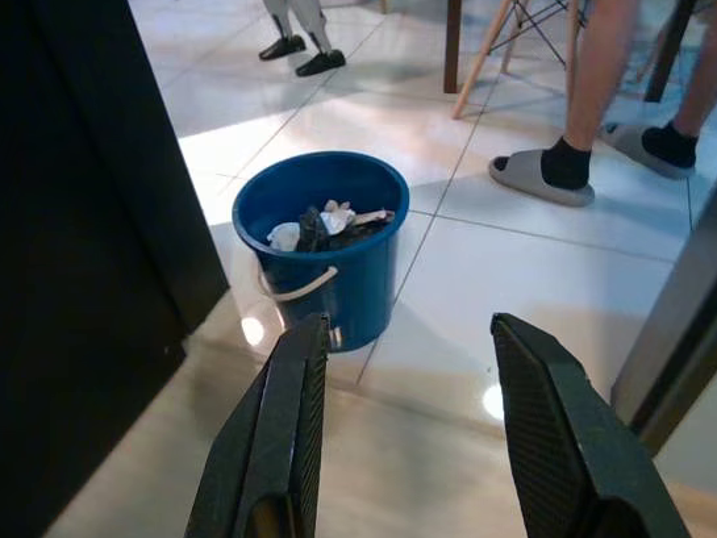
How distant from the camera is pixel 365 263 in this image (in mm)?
834

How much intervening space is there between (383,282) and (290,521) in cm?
85.5

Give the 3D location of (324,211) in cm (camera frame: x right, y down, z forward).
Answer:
(-6.3, -10.8, 100.0)

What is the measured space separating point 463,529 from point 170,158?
29.10 inches

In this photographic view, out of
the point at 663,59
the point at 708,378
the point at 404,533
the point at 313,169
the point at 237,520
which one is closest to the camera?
the point at 237,520

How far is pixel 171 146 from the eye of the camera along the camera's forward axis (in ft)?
2.92

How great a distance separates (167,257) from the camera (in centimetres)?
93.5

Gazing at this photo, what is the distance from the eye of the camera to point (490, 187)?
133.2cm

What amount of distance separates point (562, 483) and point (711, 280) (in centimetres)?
57.6

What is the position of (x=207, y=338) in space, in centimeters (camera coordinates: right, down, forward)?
(-29.6, 13.7, 105.4)

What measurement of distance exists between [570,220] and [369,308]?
1.895 feet

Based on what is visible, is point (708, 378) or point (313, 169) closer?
point (708, 378)

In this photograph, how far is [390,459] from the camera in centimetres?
85.5

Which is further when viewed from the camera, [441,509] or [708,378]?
[441,509]

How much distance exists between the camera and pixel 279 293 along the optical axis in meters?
0.89

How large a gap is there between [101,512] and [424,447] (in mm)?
515

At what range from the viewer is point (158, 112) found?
0.85m

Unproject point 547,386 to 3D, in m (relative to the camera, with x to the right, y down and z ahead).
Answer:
(0.029, 0.018, 0.081)

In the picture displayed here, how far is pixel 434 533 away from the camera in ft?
2.54

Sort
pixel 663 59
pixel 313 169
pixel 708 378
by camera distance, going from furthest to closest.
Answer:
pixel 663 59 > pixel 313 169 > pixel 708 378

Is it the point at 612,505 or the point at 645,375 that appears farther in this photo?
the point at 645,375

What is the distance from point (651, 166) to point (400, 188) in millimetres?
815

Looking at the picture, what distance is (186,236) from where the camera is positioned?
0.97 m
